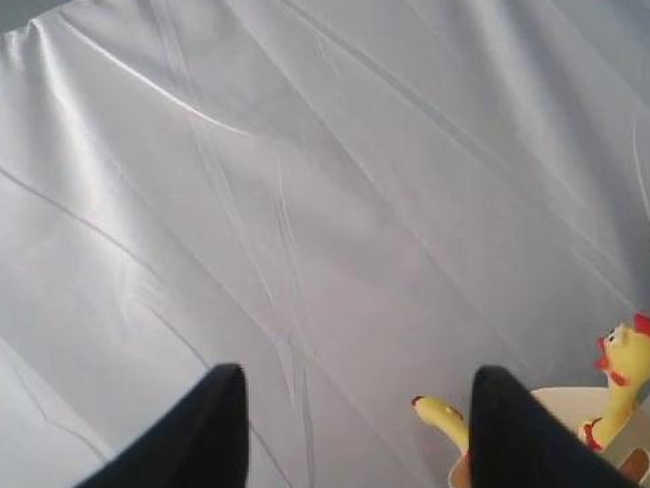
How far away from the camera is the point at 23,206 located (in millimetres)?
901

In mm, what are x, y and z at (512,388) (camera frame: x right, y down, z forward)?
(29, 22, 103)

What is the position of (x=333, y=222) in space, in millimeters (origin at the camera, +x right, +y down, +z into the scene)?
(12, -33, 1002)

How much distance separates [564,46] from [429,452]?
28.08 inches

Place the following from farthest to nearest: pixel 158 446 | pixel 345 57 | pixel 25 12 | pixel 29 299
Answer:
pixel 345 57
pixel 25 12
pixel 29 299
pixel 158 446

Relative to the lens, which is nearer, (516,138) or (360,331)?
(360,331)

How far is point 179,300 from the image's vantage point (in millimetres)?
929

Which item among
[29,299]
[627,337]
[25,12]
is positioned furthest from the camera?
[25,12]

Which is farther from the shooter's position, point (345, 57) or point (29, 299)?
point (345, 57)

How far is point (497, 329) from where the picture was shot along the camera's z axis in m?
1.050

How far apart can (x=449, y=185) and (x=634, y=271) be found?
37.3cm

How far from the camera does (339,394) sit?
0.969 m

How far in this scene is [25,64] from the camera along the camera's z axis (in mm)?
934

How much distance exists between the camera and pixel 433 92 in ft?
3.510

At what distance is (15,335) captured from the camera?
0.871 metres

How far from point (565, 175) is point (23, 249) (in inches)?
33.04

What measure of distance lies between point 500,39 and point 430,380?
57.5 centimetres

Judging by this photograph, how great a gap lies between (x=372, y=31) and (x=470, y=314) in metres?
0.475

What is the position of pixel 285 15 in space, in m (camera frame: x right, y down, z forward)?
(-0.060, -0.353, 1.030)

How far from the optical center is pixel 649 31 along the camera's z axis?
1172mm

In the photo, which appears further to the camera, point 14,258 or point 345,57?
point 345,57

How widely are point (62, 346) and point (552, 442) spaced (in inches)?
34.70

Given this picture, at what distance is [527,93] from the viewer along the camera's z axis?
1.110 m
